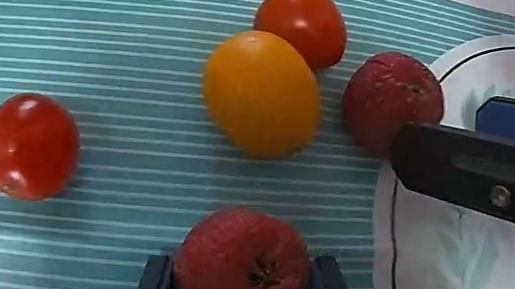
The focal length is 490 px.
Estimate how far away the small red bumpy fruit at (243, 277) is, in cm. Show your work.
Physical size ≈ 3.1 cm
Endpoints: (175, 277), (308, 277)
Size in the image = 308 − 175 = 133 px
Depth = focal length × physical size / size in the image = 490 × 3.1 / 133 = 11.4 cm
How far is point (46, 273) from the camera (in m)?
0.12
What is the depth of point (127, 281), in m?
0.13
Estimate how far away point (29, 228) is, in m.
0.13
